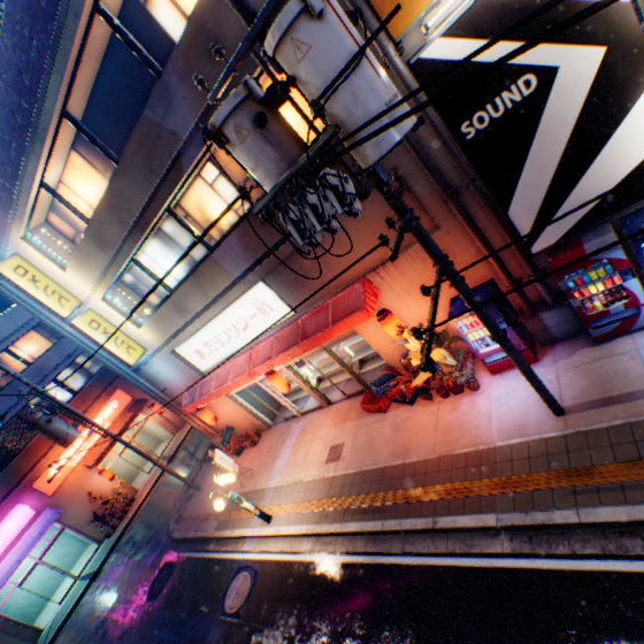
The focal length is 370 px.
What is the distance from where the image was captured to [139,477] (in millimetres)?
26338

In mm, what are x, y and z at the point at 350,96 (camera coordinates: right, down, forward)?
(303, -2325, 3901)

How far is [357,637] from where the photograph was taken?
7.08 m

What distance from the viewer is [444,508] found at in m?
7.44

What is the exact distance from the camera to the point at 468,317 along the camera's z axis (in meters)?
8.35

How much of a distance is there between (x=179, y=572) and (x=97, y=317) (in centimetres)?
1008

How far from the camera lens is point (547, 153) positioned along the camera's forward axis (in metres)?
6.32

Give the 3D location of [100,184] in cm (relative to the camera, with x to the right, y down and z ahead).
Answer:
(-664, -411, 1162)

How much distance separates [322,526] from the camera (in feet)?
31.8

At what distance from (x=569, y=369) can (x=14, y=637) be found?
26.9m

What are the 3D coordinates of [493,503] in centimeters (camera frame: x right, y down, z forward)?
(331, 349, 678)

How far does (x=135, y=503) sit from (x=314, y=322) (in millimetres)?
20325

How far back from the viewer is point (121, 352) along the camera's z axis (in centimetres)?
1434

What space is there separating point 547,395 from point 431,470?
3.13 metres

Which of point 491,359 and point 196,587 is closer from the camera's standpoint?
point 491,359

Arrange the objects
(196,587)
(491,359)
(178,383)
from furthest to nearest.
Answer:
(178,383) → (196,587) → (491,359)

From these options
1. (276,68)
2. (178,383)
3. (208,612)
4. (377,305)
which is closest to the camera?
(276,68)

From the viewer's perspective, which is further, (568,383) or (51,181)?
(51,181)

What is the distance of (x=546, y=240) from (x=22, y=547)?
1061 inches

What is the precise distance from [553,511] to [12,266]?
55.6 ft

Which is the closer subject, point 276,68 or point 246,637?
point 276,68

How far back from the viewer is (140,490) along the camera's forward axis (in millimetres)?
23972

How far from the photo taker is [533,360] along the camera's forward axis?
8350 millimetres
